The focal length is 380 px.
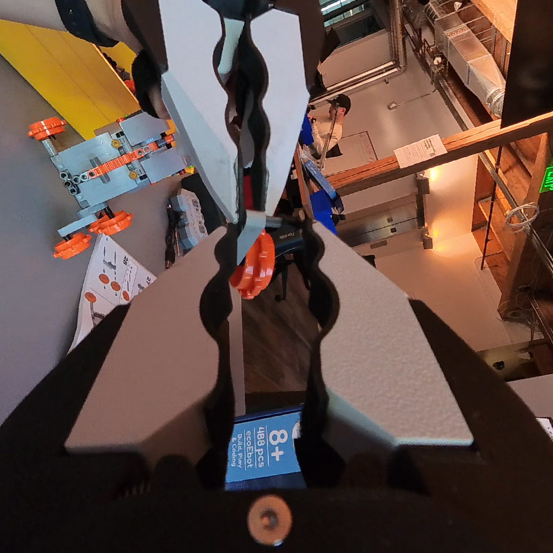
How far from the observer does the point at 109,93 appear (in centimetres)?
41.6

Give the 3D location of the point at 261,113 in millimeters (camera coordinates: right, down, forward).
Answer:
(-6, -68, 152)

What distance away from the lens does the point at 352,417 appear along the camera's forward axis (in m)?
0.069

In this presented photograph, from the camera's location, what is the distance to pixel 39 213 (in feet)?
1.261

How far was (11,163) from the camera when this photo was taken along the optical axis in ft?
1.207

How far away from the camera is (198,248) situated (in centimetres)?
11.5

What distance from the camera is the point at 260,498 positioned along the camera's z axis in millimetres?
54

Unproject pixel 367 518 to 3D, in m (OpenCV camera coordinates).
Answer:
(0.012, 0.032, 0.052)

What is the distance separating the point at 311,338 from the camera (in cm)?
475.9

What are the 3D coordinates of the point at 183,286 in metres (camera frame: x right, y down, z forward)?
(-0.025, 0.002, 0.100)

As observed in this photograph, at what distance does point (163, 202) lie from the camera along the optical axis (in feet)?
2.082

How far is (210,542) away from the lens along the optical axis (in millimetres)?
50
